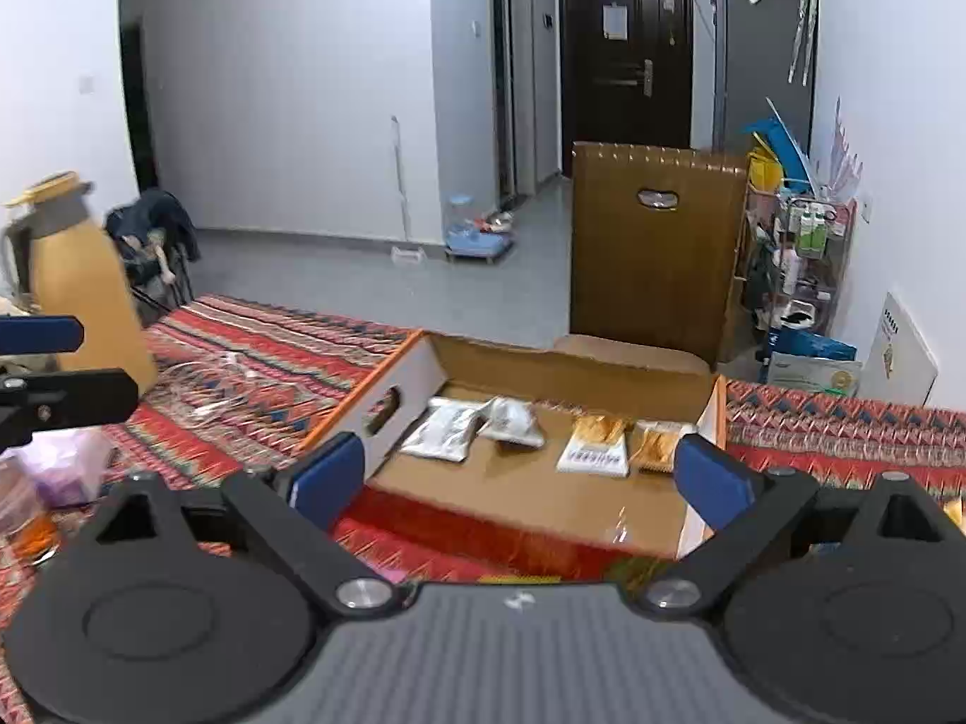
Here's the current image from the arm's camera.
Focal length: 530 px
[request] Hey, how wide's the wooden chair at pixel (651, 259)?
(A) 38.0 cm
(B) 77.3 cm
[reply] A
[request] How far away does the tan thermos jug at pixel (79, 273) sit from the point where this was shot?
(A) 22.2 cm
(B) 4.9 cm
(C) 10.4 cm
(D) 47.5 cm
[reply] D
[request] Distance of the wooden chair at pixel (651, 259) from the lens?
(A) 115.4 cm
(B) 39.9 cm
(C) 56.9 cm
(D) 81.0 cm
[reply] A
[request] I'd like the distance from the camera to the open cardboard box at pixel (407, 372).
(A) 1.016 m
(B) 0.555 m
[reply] B
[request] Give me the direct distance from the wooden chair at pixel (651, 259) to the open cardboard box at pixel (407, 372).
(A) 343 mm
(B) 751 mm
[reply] B
